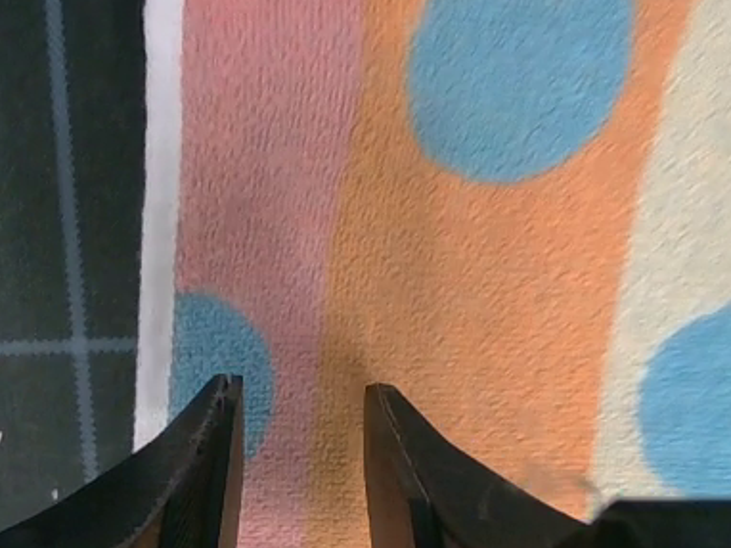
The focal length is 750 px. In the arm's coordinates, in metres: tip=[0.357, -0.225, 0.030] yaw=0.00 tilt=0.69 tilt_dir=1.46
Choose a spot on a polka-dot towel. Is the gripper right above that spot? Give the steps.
Polka-dot towel: at (557, 165)
Going straight down, the gripper lands at: (299, 388)
Gap right in the image ≈ 0.052 m
Gap up in the image ≈ 0.046 m
Image right, in the arm's axes = (cos(yaw), sin(yaw)) = (cos(0.00), sin(0.00)) = (1.000, 0.000)
Image up, in the arm's axes = (-sin(yaw), cos(yaw)) = (0.000, 1.000)
Move = gap right · image right + gap up · image up = 0.052 · (1.000, 0.000) + 0.046 · (0.000, 1.000) = (0.052, 0.046) m
Target = tip + move = (0.357, -0.225) + (0.052, 0.046) = (0.409, -0.179) m
Length of the move = √(0.052² + 0.046²) = 0.069 m
Lined up (within 0.02 m)? 0.069 ≥ 0.02, so no
